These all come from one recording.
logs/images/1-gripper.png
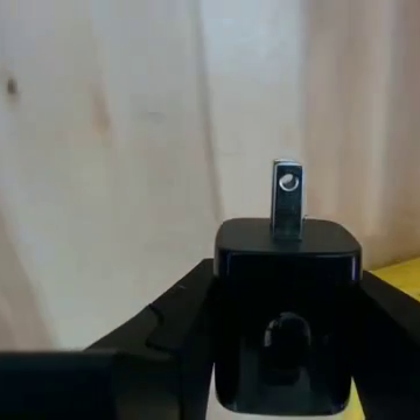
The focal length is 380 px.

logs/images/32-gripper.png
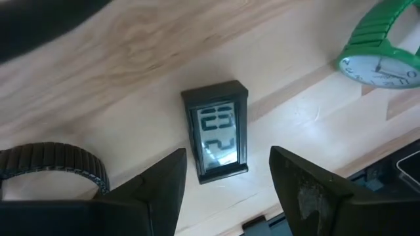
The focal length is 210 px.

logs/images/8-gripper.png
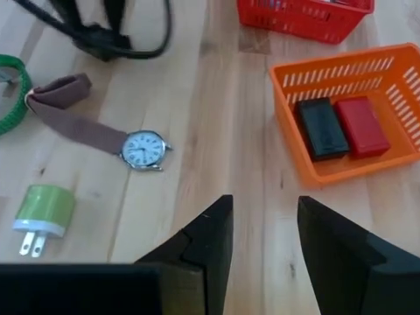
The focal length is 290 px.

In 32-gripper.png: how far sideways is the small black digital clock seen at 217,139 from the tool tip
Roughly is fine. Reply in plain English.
To be in line with the small black digital clock seen at 217,139, the fingertips should slide 7 mm to the left.
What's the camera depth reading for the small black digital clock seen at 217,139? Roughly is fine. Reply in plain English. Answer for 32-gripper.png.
The camera is separated from the small black digital clock seen at 217,139 by 131 mm.
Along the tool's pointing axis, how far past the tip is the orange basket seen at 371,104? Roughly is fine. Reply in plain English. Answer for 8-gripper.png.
Depth-wise, along the approach, the orange basket seen at 371,104 lies in front of the fingers by 213 mm.
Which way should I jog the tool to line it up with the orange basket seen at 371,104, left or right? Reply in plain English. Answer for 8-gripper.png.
Horizontally, the orange basket seen at 371,104 is offset from the gripper to the right.
